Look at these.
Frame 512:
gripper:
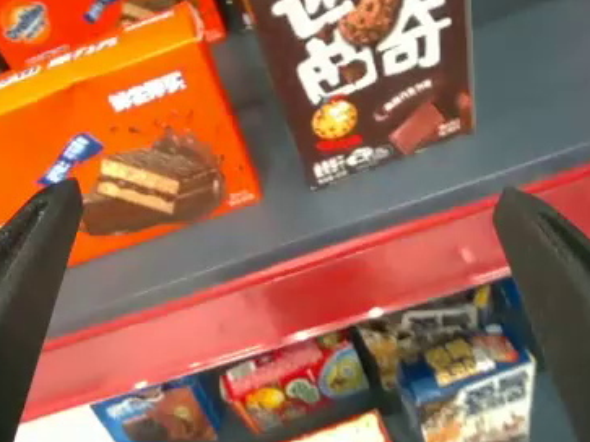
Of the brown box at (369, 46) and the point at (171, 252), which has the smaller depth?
The brown box at (369, 46).
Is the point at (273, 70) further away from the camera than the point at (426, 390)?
No.
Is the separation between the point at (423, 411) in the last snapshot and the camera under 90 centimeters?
Yes.
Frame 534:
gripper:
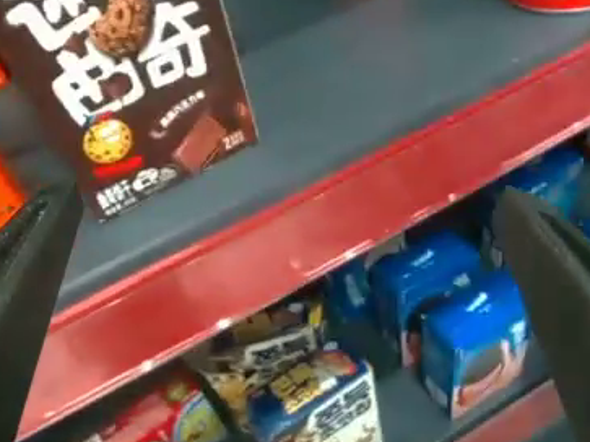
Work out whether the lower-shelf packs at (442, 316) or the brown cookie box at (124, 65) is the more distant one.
The lower-shelf packs.
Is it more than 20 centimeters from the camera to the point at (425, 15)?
Yes.
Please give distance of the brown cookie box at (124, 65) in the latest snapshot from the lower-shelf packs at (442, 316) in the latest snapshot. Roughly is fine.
Roughly 40 centimeters.
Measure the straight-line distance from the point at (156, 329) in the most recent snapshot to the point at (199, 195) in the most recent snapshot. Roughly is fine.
Roughly 7 centimeters.
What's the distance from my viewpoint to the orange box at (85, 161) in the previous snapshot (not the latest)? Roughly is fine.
Roughly 25 centimeters.
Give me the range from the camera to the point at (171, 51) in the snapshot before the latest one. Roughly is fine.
Roughly 22 centimeters.
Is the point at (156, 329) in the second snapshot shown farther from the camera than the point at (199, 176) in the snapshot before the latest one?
No.
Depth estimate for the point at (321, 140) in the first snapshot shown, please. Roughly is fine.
Roughly 27 centimeters.
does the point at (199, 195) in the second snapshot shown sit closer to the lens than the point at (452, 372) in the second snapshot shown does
Yes.
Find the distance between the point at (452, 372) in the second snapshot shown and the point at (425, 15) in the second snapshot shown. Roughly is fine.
Roughly 33 centimeters.
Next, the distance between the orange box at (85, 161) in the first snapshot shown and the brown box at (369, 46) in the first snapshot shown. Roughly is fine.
Roughly 14 centimeters.
